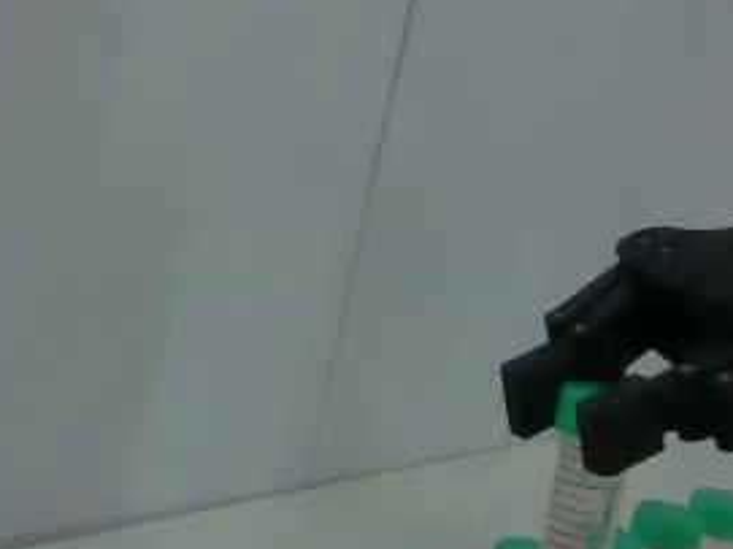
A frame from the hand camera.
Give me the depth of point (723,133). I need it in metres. I'd estimate 1.000 m.
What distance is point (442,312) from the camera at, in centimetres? Roughly 84.9 cm from the viewpoint.
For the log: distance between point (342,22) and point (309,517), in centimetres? 22.9 cm
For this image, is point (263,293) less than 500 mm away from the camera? Nope
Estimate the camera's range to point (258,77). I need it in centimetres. It's about 69.3 cm away.
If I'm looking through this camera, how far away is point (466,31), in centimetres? Approximately 79.0 cm.
